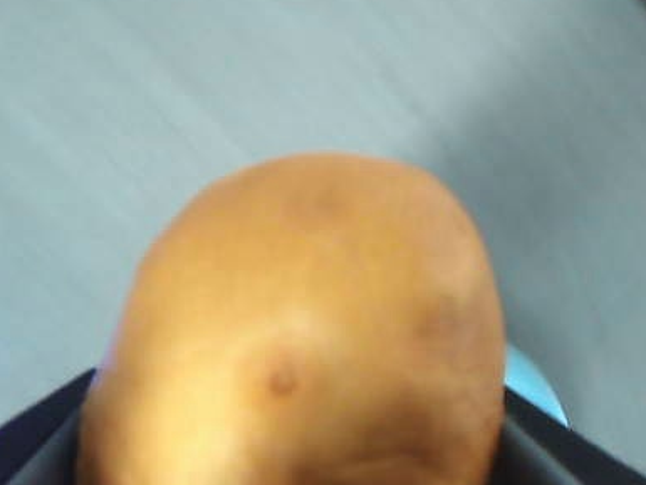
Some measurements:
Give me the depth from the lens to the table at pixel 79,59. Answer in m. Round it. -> Estimated at 0.35 m.
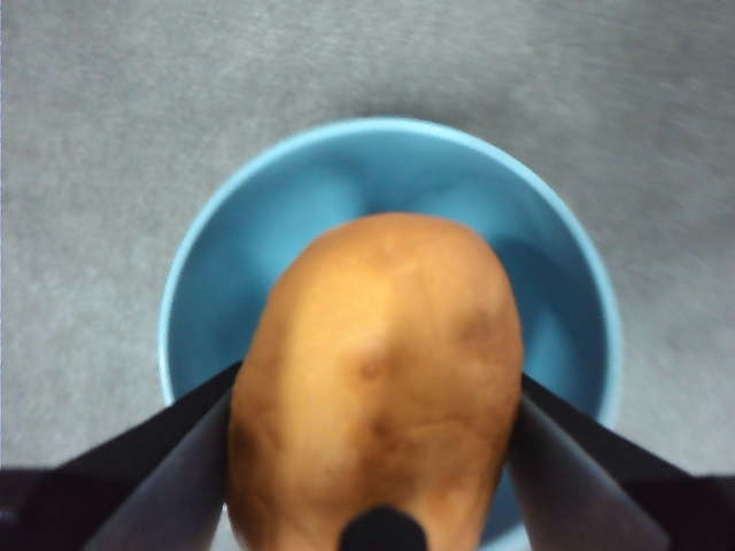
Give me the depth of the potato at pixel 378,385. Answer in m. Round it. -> Estimated at 0.08 m.
